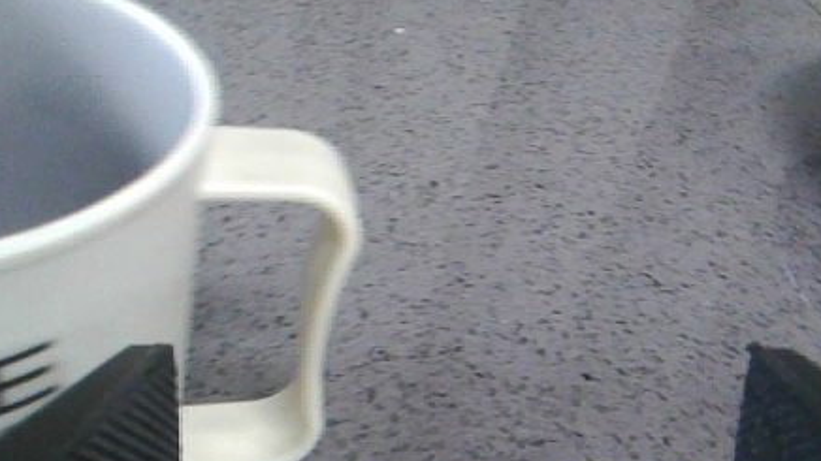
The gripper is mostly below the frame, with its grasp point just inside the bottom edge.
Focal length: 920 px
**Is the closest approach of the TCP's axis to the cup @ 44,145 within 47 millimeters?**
No.

